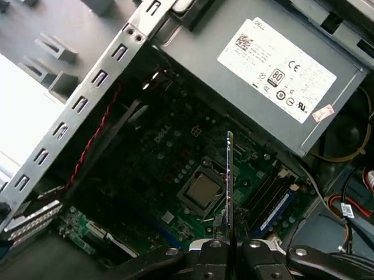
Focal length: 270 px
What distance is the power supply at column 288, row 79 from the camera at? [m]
Its depth is about 0.191 meters.
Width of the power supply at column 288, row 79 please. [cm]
It measures about 8.1 centimeters.
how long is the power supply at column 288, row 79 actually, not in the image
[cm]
That's around 11.8 centimeters.
